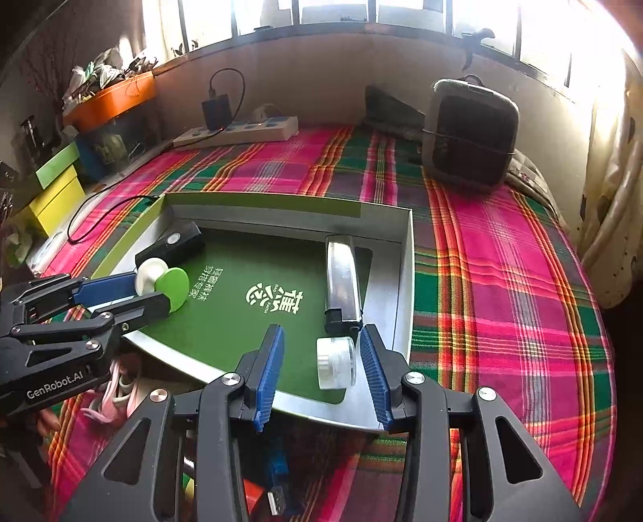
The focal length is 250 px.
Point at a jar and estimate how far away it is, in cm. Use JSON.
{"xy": [336, 363], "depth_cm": 11.0}
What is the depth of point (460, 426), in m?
0.062
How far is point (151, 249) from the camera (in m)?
0.173
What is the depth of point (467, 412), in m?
0.061
